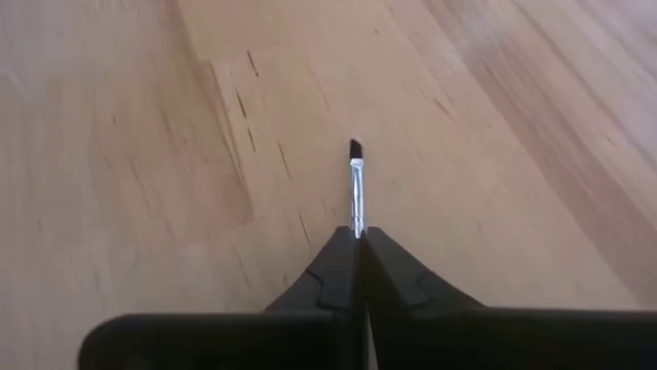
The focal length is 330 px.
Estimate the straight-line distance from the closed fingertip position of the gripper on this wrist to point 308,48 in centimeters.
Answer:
6.7

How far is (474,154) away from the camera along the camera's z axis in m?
0.11

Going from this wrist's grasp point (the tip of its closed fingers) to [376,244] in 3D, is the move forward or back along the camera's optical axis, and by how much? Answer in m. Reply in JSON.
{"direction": "back", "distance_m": 0.018}

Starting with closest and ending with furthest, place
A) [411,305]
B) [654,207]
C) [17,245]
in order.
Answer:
[411,305] → [17,245] → [654,207]

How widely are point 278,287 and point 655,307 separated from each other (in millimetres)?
110

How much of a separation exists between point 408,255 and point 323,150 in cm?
3.9

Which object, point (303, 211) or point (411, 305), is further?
point (303, 211)

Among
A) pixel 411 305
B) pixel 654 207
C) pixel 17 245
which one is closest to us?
pixel 411 305

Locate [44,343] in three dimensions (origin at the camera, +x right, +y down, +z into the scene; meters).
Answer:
(-0.064, 0.036, 0.076)

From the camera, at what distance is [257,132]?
100mm

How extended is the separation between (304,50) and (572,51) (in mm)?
104

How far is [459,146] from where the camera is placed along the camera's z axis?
4.22 inches

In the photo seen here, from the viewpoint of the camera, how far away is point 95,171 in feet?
0.29

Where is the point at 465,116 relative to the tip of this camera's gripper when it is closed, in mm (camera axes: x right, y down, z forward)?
(36, -42, 2)

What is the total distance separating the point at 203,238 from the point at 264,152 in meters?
0.03

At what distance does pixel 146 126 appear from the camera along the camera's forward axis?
9.6 cm

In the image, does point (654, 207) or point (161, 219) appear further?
point (654, 207)

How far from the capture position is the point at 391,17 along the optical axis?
12.2 cm

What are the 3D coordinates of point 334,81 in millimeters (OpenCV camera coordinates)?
(3, -34, 109)

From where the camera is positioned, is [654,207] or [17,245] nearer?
[17,245]

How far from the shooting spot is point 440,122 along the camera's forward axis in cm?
10.9

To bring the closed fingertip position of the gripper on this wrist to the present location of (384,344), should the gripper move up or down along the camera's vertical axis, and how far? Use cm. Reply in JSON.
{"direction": "down", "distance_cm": 1.8}

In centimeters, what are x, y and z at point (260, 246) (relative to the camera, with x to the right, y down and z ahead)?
(-1.7, 1.6, 8.9)

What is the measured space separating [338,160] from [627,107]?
0.11m

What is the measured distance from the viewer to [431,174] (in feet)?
0.34

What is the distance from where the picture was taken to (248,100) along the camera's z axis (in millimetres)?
103
